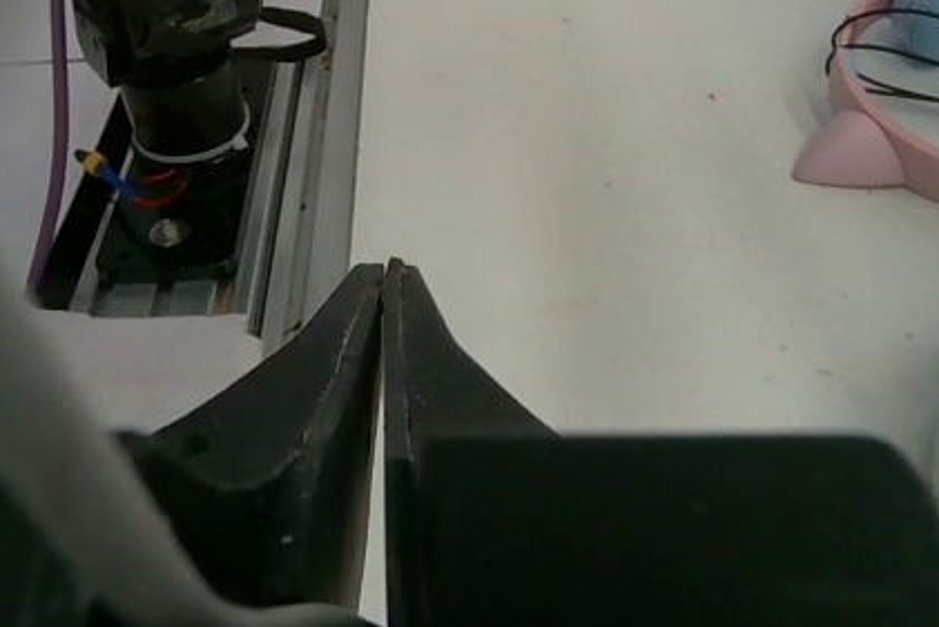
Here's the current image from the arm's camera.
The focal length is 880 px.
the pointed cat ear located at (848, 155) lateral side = right
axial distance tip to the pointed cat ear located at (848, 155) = 8.4 inches
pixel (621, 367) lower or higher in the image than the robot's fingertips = lower
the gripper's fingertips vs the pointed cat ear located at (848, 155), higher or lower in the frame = lower
